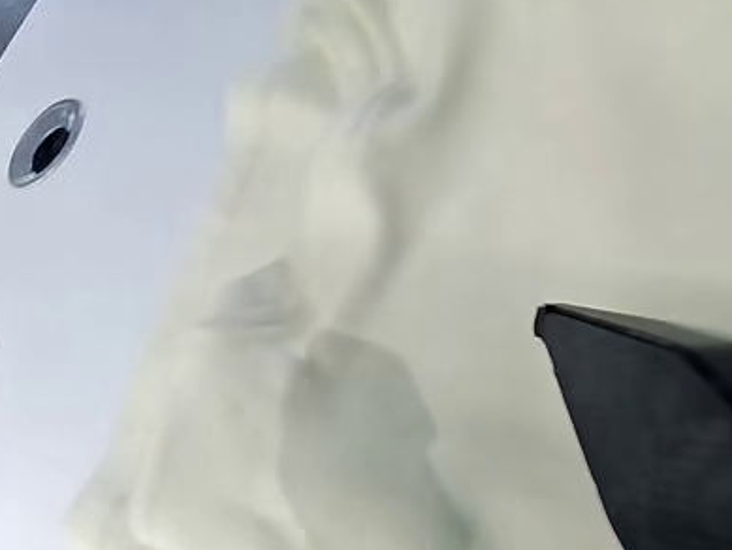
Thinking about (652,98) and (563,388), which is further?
(652,98)

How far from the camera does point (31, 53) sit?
45.4 centimetres

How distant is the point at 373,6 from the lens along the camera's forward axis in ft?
0.798

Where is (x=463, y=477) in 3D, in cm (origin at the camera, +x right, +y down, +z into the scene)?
(2.2, 4.5, 12.8)

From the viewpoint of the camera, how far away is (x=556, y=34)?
7.33 inches

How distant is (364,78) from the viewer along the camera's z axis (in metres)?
0.224

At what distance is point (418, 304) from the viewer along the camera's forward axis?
15.9cm

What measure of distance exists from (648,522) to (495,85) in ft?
0.479

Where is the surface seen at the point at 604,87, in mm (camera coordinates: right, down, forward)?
(64, -50, 167)

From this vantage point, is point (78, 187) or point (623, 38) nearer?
point (623, 38)

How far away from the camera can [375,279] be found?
170 millimetres

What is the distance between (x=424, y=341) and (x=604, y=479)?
7.3 cm

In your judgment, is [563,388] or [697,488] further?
[563,388]

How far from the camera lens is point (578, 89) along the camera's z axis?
0.563 ft

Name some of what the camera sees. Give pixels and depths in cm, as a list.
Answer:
- rumpled T-shirt (492, 270): 15.4 cm

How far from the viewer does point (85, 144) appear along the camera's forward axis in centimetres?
32.4

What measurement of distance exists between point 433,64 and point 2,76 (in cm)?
42.5

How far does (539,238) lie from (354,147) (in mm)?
81
